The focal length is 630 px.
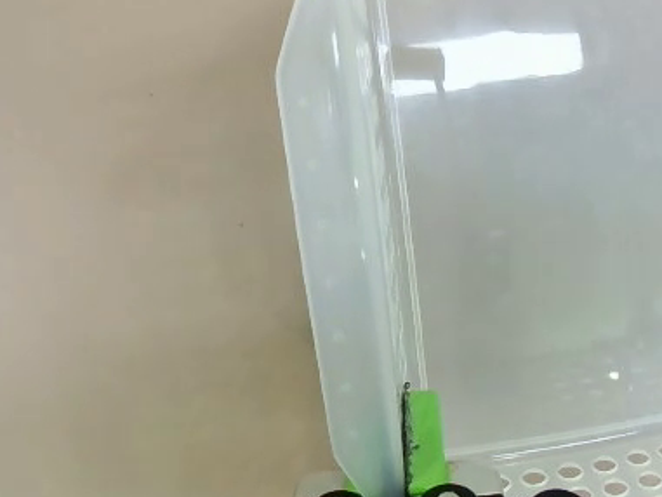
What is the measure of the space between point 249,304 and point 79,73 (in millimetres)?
99

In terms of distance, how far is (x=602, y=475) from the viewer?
0.612 feet

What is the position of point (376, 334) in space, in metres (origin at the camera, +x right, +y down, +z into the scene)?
(0.008, 0.015, 0.108)

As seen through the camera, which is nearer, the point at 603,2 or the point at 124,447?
the point at 603,2

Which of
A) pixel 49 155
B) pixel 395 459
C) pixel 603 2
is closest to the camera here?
pixel 395 459

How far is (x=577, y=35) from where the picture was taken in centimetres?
17.6

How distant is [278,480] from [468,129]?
145 mm

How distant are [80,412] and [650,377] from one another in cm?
21.6

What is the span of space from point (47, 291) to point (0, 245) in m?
0.03

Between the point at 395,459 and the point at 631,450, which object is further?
the point at 631,450

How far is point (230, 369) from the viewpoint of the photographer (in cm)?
21.8

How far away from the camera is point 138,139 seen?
20.2cm

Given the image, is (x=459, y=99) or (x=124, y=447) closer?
(x=459, y=99)

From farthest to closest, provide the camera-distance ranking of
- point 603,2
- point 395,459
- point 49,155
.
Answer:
point 49,155, point 603,2, point 395,459

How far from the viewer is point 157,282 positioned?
0.21m

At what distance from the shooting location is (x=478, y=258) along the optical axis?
0.20 meters

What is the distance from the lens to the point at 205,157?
0.657ft

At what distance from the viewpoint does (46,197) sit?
0.21 metres

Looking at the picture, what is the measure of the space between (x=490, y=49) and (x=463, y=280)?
74mm

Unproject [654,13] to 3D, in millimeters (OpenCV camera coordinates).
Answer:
(101, -74, 170)

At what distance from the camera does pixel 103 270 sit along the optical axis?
0.707ft

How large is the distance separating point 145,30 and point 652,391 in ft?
0.71

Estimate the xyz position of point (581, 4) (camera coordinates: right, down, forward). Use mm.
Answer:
(76, -75, 173)
